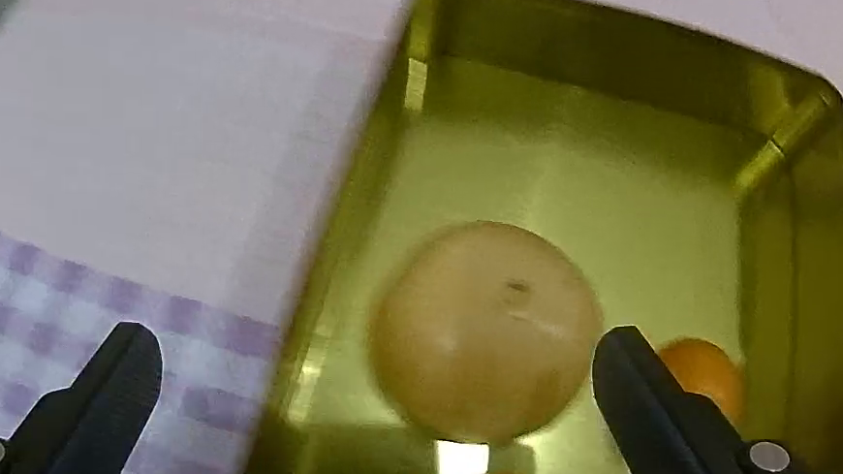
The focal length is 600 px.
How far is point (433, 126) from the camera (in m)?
0.23
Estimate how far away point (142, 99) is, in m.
0.24
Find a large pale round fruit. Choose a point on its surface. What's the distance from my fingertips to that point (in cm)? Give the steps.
Where the fingertips would meet: at (373, 319), depth ≈ 13.1 cm
Large pale round fruit: at (487, 329), depth ≈ 14.4 cm
Ahead = object depth - fingertip depth = 14.4 - 13.1 = 1.3 cm
Right of the fingertips ≈ 2.9 cm
Down from the fingertips ≈ 0.7 cm
Straight-line distance = √(ahead² + right² + down²) = √(1.3² + 2.9² + 0.7²) = 3.3 cm
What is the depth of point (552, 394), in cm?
14.3
